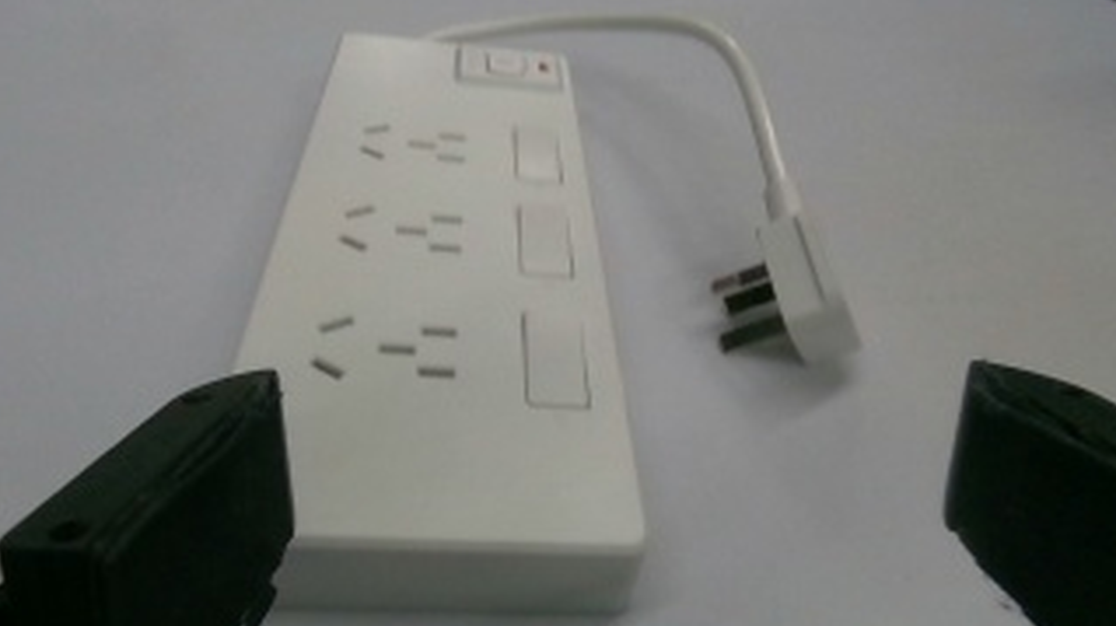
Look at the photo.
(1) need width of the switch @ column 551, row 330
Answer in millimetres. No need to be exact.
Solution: 13 mm.
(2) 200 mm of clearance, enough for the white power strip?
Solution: Yes.
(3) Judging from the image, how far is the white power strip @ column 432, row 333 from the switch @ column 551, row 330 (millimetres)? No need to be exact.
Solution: 28 mm.
